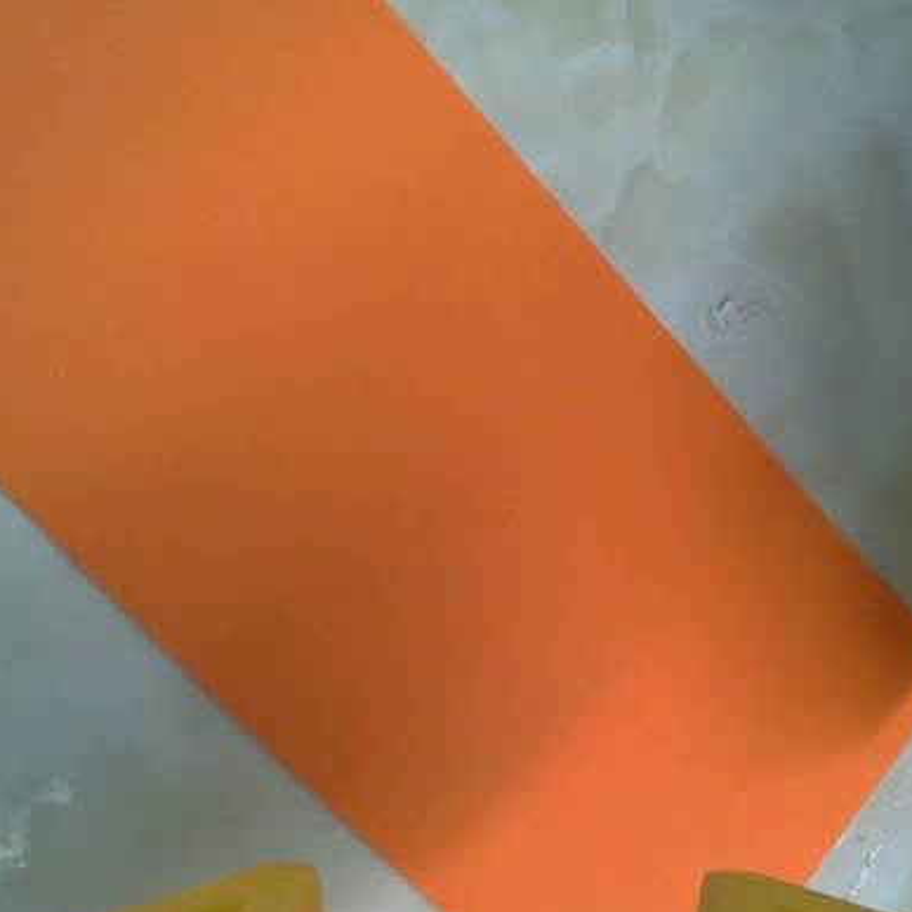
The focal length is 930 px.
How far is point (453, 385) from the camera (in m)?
0.15
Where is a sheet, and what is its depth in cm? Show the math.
Position in the image: (380, 496)
Edges: (151, 631), (562, 210)
Size in pixels = √((562 − 151)² + (631 − 210)²) = 588 px
Physical size ≈ 9.4 cm
Depth = focal length × physical size / size in pixels = 930 × 9.4 / 588 = 14.9 cm
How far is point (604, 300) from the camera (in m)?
0.16
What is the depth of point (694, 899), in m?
0.15
